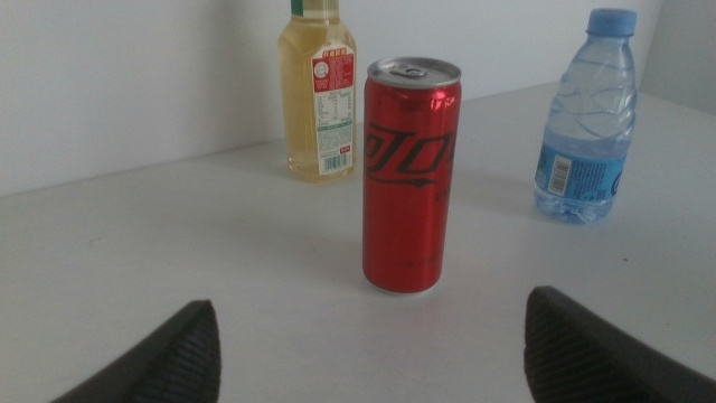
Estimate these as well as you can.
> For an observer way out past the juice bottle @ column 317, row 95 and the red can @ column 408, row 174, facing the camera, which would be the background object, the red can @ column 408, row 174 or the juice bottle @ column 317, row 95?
the red can
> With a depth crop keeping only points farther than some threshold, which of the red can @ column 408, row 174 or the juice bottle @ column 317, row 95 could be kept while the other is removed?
the juice bottle
